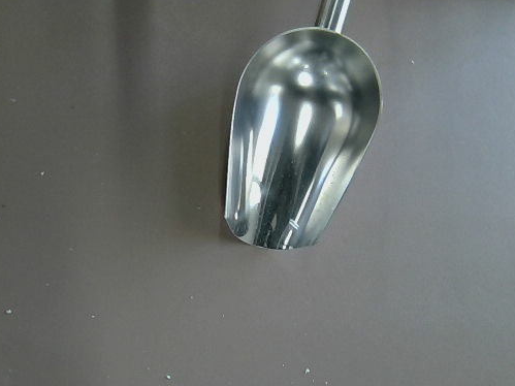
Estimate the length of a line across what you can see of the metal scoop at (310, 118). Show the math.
Real span ≈ 10.6 cm
Edge pixels: (234, 106), (374, 129)
Apparent span = √((374 - 234)² + (129 - 106)²) = 142 px
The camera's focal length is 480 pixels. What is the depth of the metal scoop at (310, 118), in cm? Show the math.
Depth = focal length × real span / apparent span = 480 × 10.6 / 142 = 35.8 cm
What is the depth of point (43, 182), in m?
0.33
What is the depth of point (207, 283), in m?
0.35
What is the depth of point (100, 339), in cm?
33.4
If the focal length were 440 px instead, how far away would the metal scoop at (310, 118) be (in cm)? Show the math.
Depth = focal length × real span / apparent span = 440 × 10.6 / 142 = 32.8 cm
